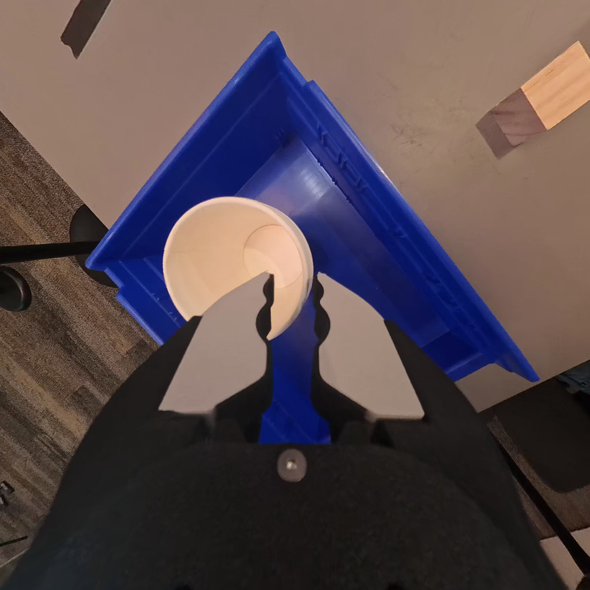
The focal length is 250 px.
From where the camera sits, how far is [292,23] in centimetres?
22.1

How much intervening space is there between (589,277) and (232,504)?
35.4cm

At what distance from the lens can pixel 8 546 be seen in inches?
81.10

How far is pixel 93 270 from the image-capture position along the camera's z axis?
1107 millimetres

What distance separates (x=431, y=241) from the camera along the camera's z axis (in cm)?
15.7

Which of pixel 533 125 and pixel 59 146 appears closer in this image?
pixel 533 125

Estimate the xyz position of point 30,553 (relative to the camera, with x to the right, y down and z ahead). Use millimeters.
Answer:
(-44, 43, 41)

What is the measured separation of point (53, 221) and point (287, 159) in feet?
4.792

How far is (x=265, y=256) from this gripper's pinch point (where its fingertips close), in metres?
0.044

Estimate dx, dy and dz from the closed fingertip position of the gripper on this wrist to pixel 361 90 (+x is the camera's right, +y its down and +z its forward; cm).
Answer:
(6.1, -17.7, 8.3)

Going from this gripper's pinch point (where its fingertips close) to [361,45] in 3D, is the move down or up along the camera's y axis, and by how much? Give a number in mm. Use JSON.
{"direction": "up", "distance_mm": 210}

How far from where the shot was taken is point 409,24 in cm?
20.9

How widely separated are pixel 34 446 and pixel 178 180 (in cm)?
244.1

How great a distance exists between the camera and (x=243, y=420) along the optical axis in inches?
2.79

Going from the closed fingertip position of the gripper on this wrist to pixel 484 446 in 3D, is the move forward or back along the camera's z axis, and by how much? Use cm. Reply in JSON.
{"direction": "back", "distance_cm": 8.7}

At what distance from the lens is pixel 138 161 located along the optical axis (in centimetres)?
27.5

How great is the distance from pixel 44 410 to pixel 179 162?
2153 millimetres

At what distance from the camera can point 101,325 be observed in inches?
50.60

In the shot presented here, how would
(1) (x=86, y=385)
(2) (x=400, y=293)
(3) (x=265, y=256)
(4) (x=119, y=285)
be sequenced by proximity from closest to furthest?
(3) (x=265, y=256) → (4) (x=119, y=285) → (2) (x=400, y=293) → (1) (x=86, y=385)

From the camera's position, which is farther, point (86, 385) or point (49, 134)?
point (86, 385)

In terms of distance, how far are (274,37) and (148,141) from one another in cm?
19.5

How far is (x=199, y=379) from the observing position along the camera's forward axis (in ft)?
0.229

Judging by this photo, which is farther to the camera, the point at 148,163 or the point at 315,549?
the point at 148,163

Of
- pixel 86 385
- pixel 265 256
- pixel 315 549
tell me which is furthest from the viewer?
pixel 86 385

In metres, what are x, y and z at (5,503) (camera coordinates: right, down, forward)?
(-2.181, 1.574, 1.866)

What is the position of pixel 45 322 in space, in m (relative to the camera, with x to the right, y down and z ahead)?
(-1.351, 0.149, 1.340)

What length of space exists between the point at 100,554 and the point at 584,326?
38.4 cm
